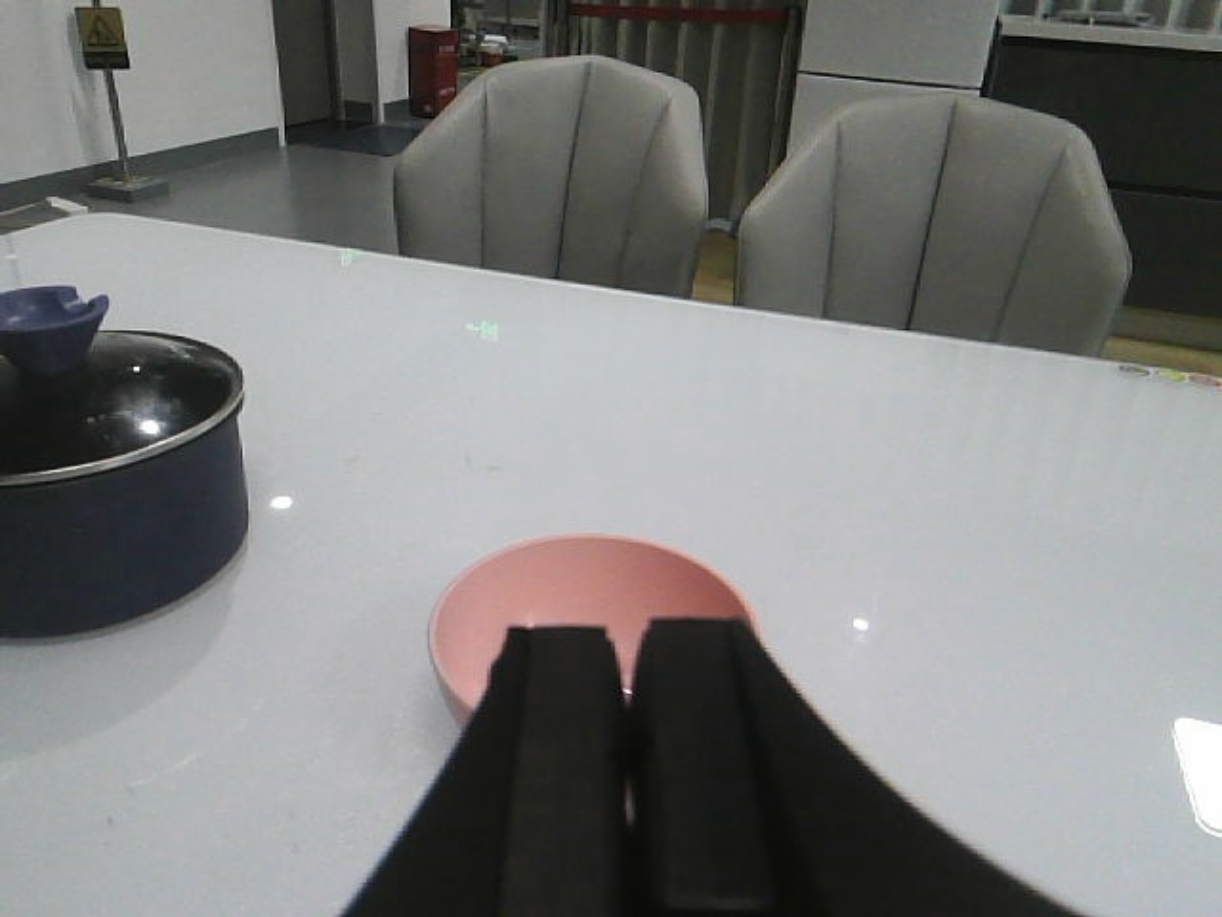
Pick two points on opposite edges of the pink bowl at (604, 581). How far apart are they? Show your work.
Physical size ≈ 13.1 cm
Opposite edges: (431, 645), (726, 582)
Size in the image = √((726 − 431)² + (645 − 582)²) = 302 px
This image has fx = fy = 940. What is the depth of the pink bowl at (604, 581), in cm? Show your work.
Distance from the camera = focal length × physical size ÷ size in the image = 940 × 13.1 ÷ 302 = 40.8 cm
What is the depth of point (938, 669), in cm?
46.5
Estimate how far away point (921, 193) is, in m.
1.273
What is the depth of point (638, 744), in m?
0.092
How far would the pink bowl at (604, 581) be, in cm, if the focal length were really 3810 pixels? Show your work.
Distance from the camera = focal length × physical size ÷ size in the image = 3810 × 13.1 ÷ 302 = 165.3 cm
